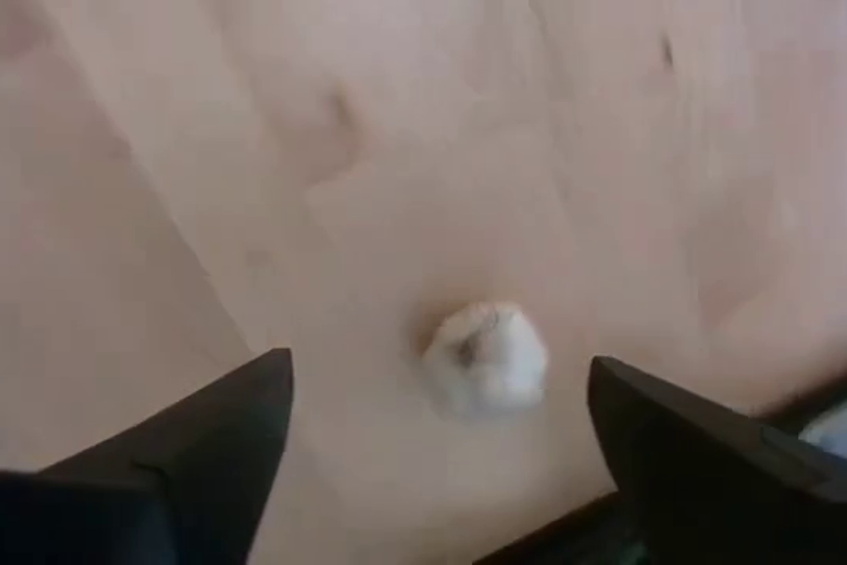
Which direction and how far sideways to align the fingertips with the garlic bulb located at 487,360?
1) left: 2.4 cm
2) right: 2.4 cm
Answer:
2)
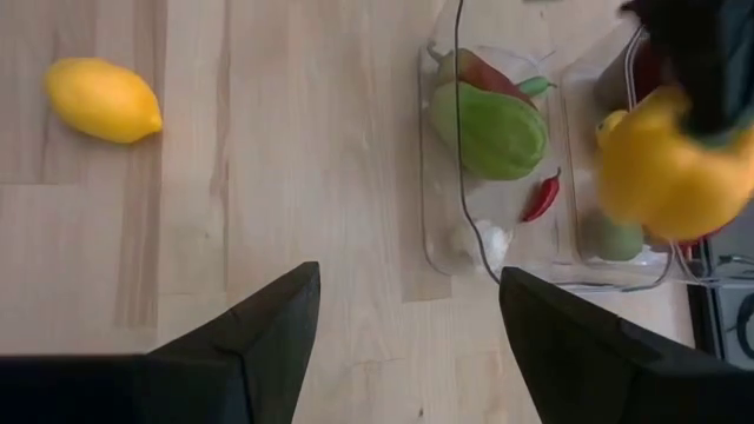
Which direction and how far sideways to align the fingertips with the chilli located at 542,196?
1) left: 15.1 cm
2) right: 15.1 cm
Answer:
2)
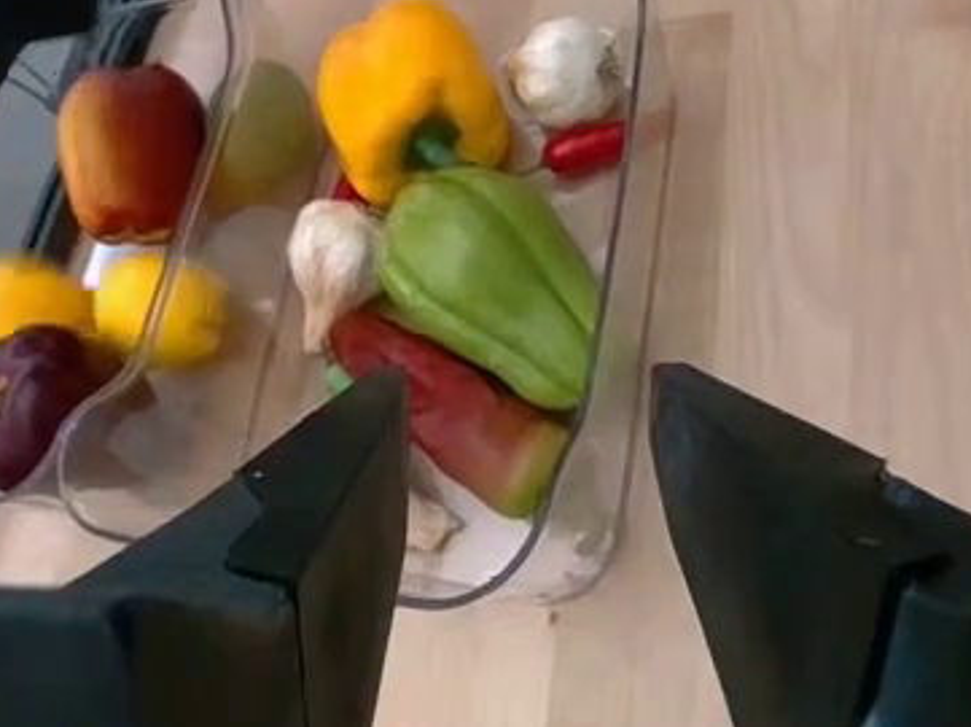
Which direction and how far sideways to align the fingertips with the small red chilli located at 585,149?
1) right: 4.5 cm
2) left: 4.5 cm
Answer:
1)
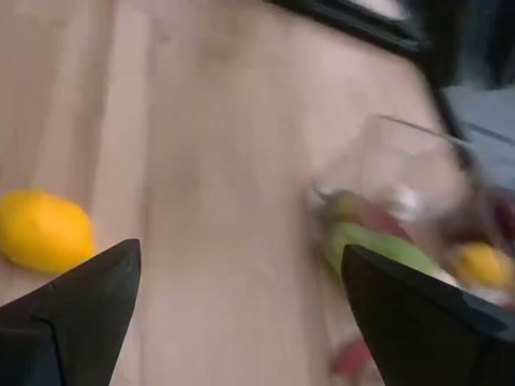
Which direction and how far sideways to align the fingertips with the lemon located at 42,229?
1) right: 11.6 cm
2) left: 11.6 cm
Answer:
2)
